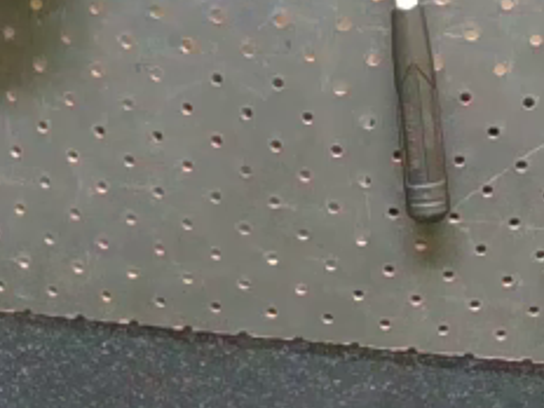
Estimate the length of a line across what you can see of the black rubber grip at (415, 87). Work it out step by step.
True size ≈ 8.5 cm
Endpoints: (407, 11), (430, 221)
Size in pixels = sqrt((430 - 407)^2 + (221 - 11)^2) = 211 px
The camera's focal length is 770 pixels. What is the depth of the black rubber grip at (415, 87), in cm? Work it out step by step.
Distance from the camera = focal length * true size / size in pixels = 770 * 8.5 / 211 = 31.0 cm
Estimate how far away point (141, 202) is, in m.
0.339
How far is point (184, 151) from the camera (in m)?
0.330
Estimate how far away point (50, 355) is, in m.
0.342
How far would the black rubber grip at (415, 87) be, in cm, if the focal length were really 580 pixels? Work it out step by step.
Distance from the camera = focal length * true size / size in pixels = 580 * 8.5 / 211 = 23.4 cm
